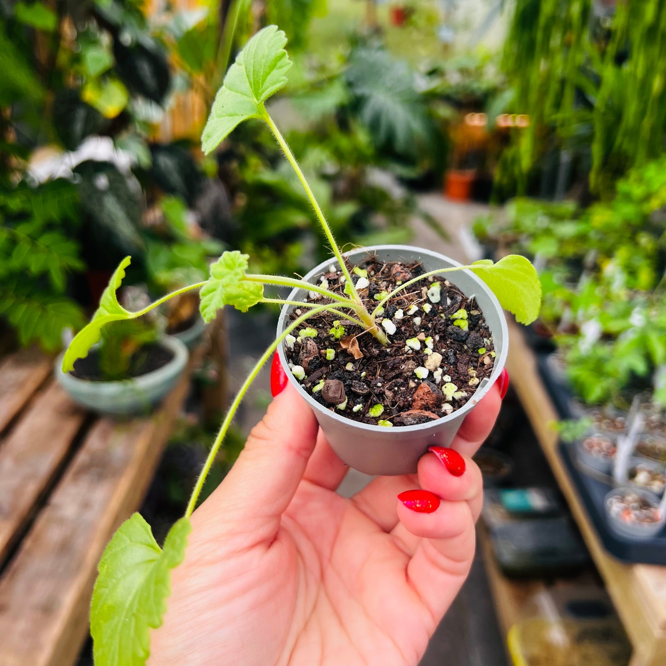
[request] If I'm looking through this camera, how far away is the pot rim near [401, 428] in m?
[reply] 0.196m.
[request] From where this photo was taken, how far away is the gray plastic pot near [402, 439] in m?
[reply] 0.206m.
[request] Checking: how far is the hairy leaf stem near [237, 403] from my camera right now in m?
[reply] 0.191m.
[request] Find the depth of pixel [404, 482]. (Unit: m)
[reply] 0.285m.
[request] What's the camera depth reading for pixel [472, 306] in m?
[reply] 0.228m.
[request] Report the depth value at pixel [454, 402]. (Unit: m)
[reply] 0.207m.
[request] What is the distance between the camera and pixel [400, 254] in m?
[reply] 0.237m.
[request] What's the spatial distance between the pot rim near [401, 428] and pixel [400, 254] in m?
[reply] 0.065m.
